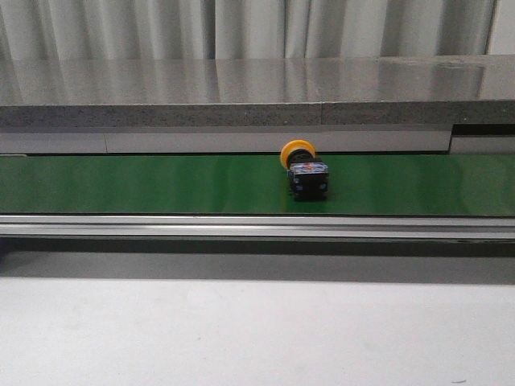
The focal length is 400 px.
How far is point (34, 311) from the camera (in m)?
0.343
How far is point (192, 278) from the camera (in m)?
0.383
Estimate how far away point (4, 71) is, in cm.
133.7
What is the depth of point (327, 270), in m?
0.389
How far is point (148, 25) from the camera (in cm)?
127.8
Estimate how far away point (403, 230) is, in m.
0.357
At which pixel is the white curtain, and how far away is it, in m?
(30, 29), 1.254 m
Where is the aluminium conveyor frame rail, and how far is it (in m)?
(11, 225), 0.376 m
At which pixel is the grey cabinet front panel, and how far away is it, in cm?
(356, 141), 68.0 cm
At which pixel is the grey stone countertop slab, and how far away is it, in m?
(35, 92), 1.300 m
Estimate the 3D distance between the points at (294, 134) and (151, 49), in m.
0.822
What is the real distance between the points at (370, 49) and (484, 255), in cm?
95.8
